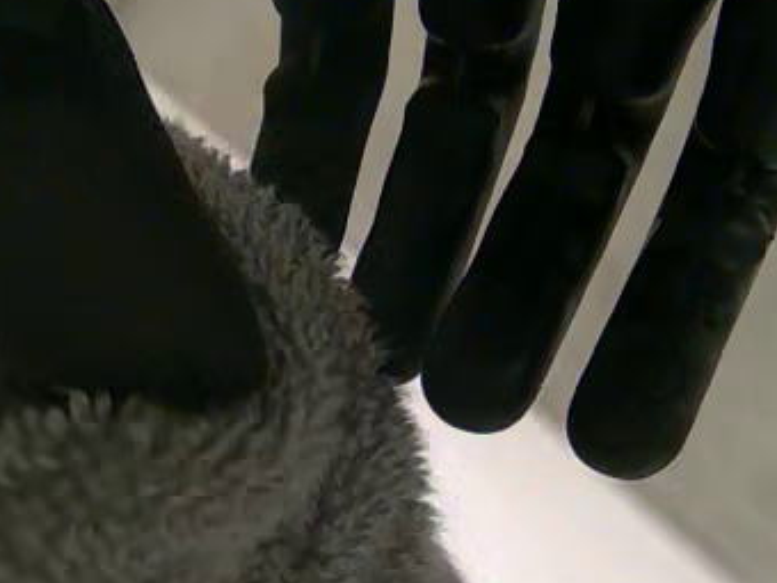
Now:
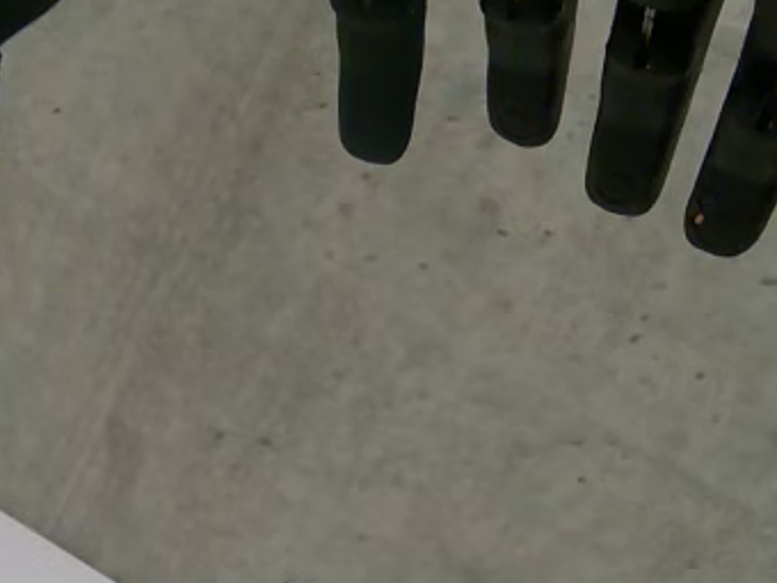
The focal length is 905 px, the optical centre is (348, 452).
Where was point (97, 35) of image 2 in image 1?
out of view
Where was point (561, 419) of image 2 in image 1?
out of view
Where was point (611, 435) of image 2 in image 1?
out of view
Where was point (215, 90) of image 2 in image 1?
out of view
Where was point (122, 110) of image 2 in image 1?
out of view
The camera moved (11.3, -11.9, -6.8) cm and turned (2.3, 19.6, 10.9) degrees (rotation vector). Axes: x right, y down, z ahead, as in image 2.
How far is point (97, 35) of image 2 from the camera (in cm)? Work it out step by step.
Match in image 1: out of view, so can't triangulate
Depth by eye ≈ 69.5 cm
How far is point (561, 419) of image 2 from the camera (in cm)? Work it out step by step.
Match in image 1: out of view, so can't triangulate
Depth by eye ≈ 65.5 cm
